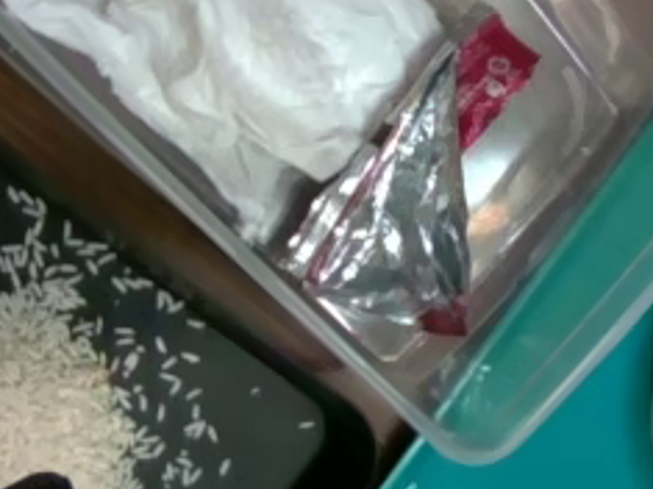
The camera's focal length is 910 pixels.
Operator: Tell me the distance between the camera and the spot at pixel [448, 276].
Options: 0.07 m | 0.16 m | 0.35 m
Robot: 0.35 m
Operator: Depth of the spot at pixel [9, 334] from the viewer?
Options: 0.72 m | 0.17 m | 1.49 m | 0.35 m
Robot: 0.35 m
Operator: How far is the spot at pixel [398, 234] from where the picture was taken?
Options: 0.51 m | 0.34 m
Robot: 0.34 m
